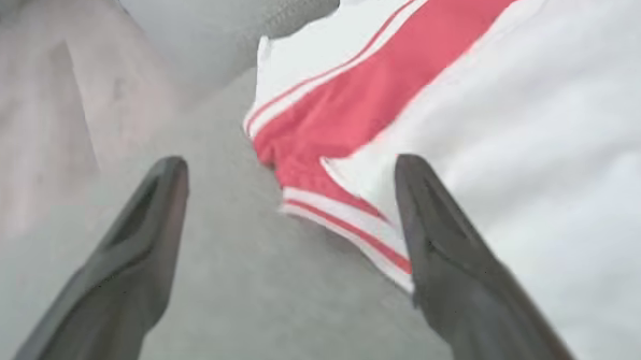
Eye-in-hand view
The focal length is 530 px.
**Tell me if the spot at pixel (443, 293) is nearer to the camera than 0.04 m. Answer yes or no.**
no

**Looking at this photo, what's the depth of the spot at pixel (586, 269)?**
0.14 m

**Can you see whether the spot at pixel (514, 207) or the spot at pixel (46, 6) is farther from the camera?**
the spot at pixel (46, 6)

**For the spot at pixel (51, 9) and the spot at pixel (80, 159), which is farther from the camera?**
the spot at pixel (51, 9)

